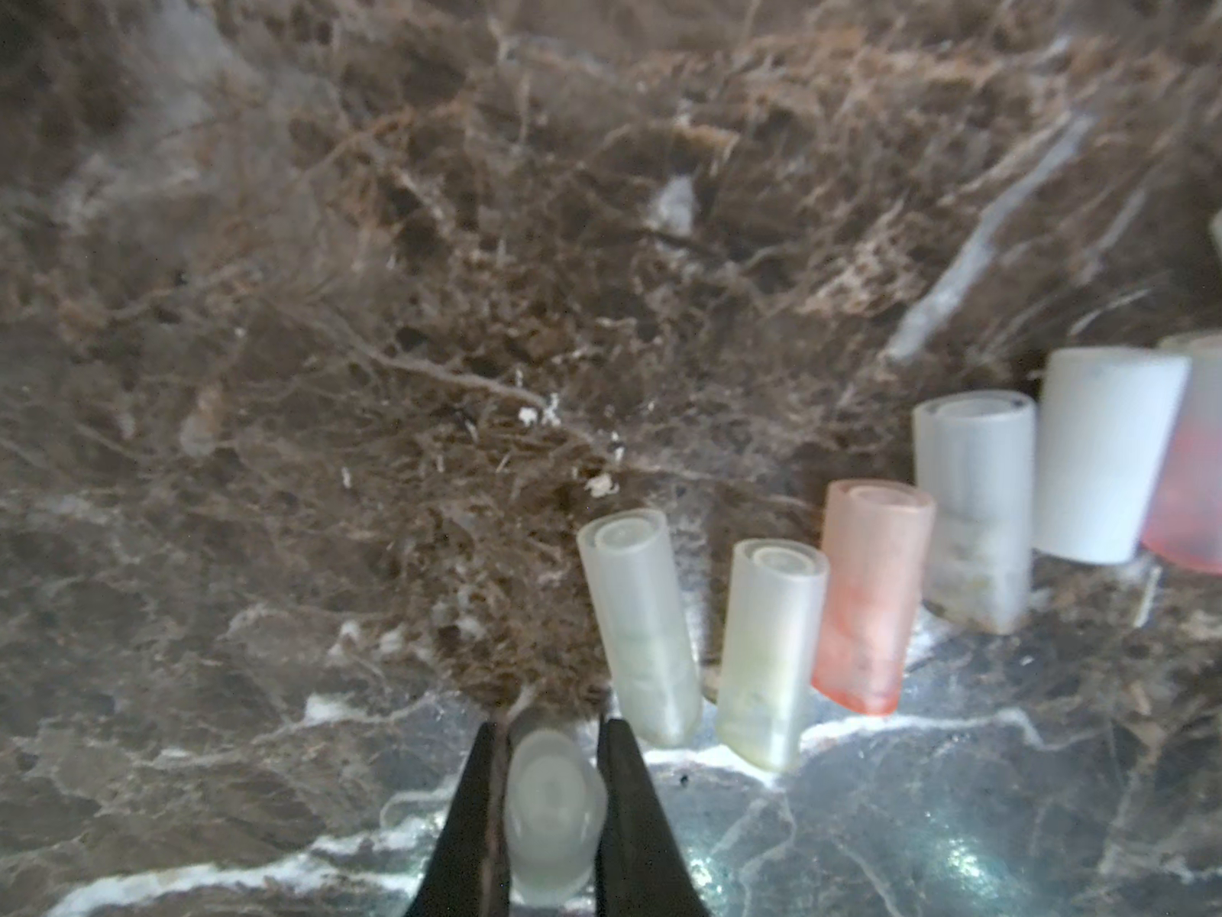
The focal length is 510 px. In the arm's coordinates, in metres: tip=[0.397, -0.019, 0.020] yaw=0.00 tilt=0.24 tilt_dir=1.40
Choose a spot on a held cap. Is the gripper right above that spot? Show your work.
Held cap: pixel (551, 818)
Where the gripper would land: (550, 717)
Error right in the image ≈ -0.001 m
Error up in the image ≈ 0.010 m (measured parallel to the ground, though from here the point appears below the landing spot)
Image right, in the arm's axes = (cos(yaw), sin(yaw)) = (cos(0.00), sin(0.00)) = (1.000, 0.000)
Image up, in the arm's axes = (-sin(yaw), cos(yaw)) = (0.000, 1.000)
Move = error right × image right + error up × image up = -0.001 × (1.000, 0.000) + 0.010 × (0.000, 1.000) = (-0.001, 0.010) m
New position = tip + move = (0.397, -0.019) + (-0.001, 0.010) = (0.396, -0.009) m
Distance to move = √((-0.001)² + 0.010²) = 0.010 m
Lined up (within 0.02 m)? 0.010 < 0.02, so yes
